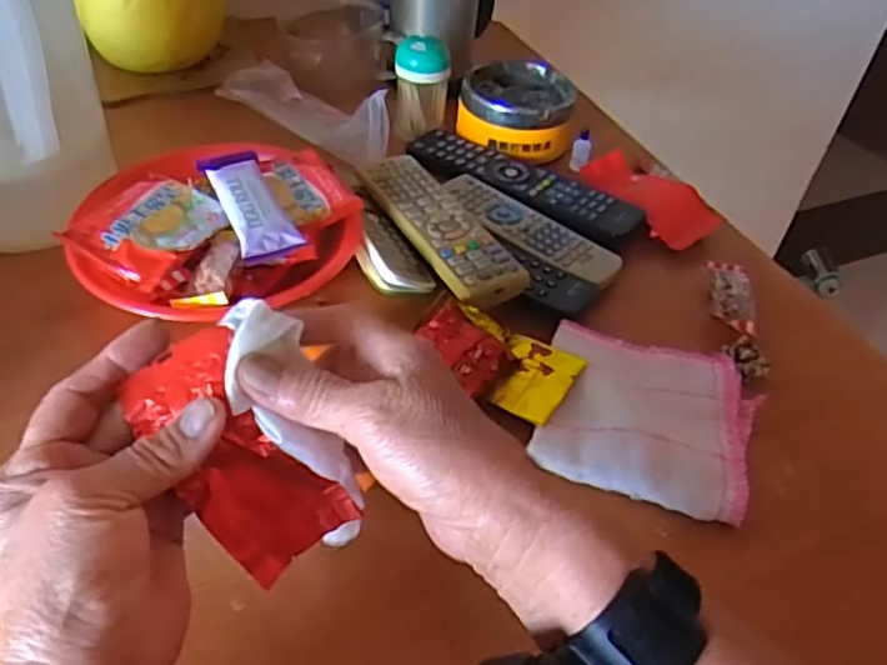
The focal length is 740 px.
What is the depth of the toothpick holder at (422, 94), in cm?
65.1
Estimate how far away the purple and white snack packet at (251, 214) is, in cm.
49.5
